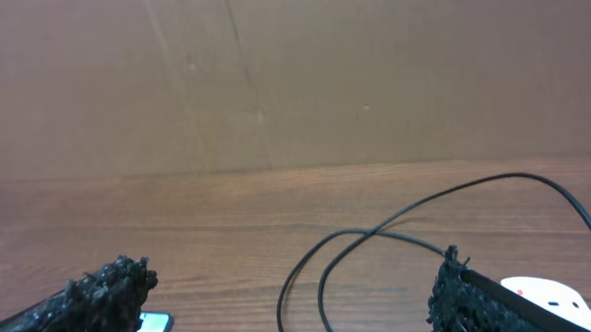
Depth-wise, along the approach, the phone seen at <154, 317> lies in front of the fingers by 7 inches.
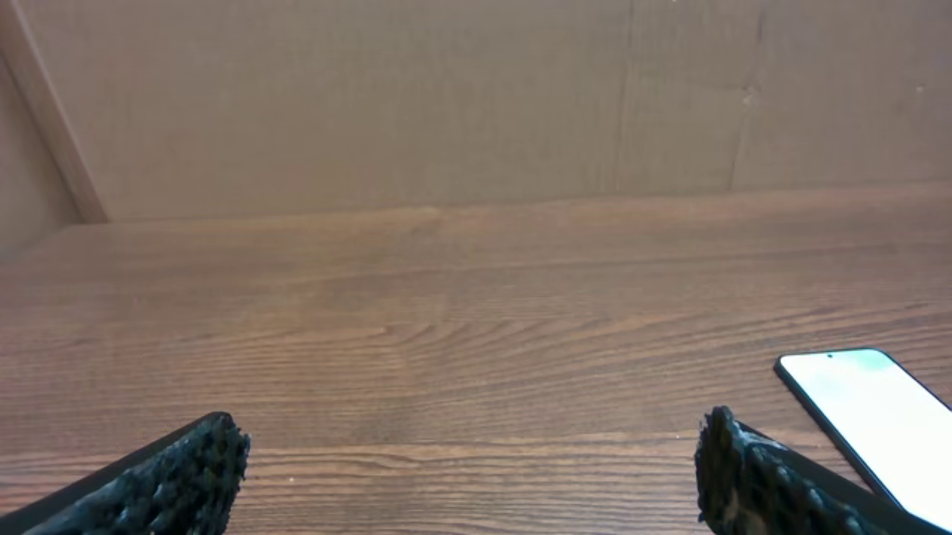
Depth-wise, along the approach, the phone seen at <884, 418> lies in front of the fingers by 6 inches.
